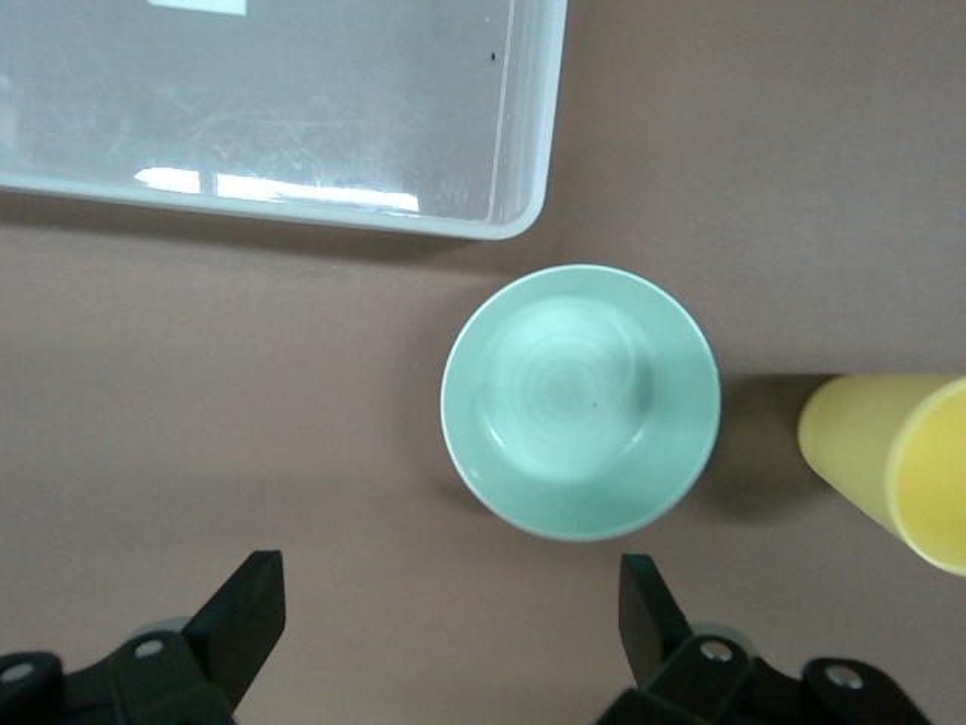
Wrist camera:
- What is the position of the cup expressed in the camera frame? Axes: x forward, y right, z up. Answer in mm.
= 222, 154, -35
